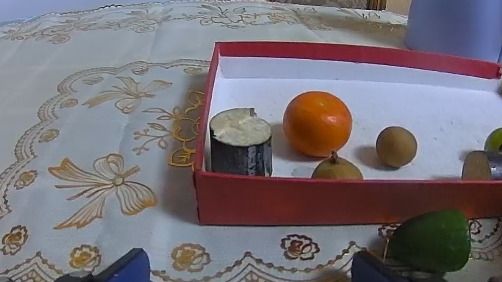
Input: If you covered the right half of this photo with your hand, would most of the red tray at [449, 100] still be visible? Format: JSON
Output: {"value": "no"}
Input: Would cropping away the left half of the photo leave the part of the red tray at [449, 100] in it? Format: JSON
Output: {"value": "yes"}
